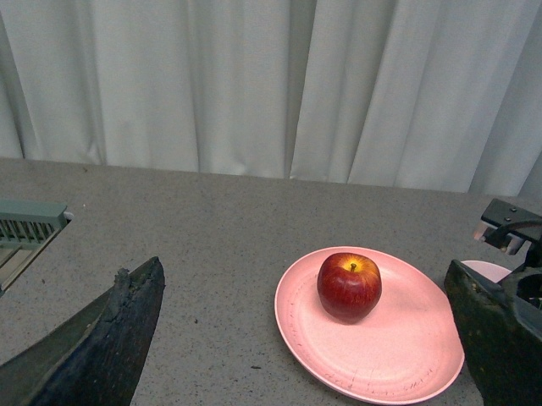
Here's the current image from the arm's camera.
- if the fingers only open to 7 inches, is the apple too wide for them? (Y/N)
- N
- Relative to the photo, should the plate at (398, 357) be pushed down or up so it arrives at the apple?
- up
